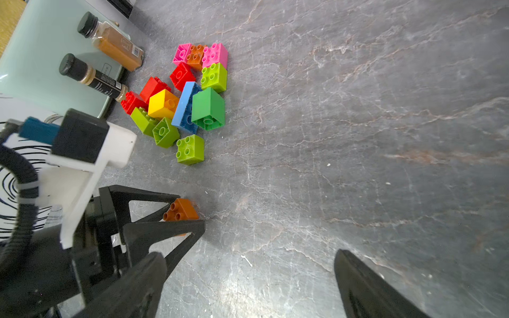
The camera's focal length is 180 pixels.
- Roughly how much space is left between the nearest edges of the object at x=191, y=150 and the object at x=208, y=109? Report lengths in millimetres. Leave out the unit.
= 13
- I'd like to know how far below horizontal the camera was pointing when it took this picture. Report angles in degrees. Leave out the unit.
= 59
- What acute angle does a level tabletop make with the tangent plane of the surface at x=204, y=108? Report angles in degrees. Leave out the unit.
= 1
